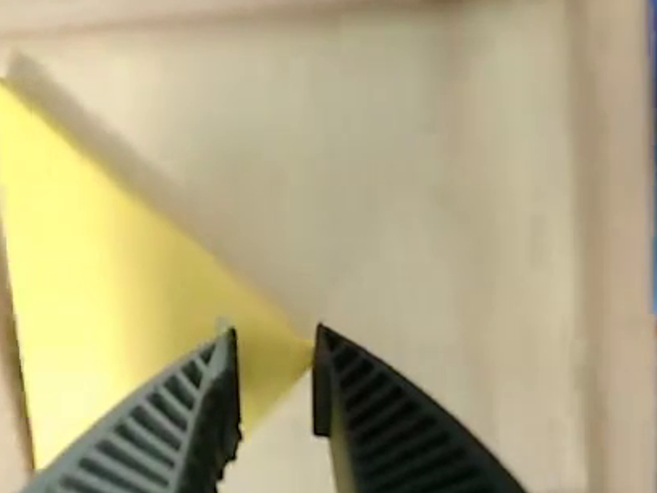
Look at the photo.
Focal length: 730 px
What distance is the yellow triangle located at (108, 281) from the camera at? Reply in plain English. Roughly 12.0 cm.
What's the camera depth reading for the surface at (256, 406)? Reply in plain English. Estimated at 12.7 cm.
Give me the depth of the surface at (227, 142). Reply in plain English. I'd say 11.9 cm.
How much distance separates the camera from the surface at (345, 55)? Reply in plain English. 11.6 cm, roughly.
